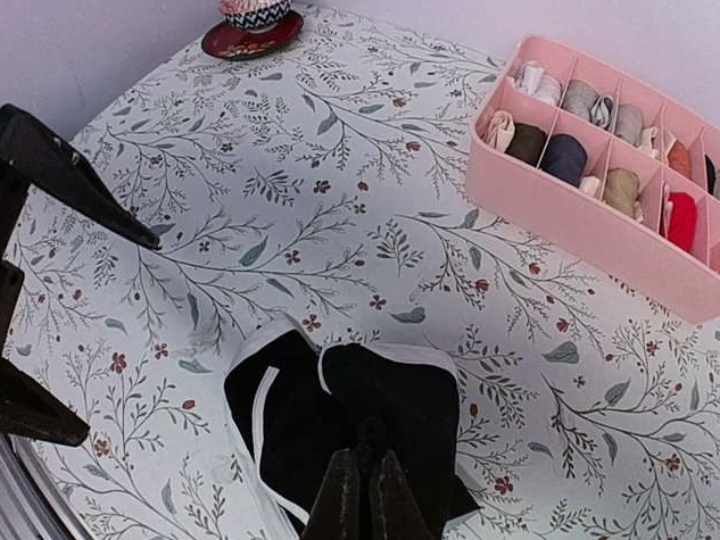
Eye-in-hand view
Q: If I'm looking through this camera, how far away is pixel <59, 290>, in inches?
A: The depth is 12.7 inches.
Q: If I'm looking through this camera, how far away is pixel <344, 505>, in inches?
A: The depth is 2.7 inches.
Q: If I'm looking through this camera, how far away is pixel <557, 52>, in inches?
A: The depth is 14.1 inches.
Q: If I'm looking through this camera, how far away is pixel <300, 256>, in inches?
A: The depth is 13.0 inches.
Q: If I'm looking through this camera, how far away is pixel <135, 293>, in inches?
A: The depth is 12.5 inches.
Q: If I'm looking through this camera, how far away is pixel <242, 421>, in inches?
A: The depth is 9.7 inches.
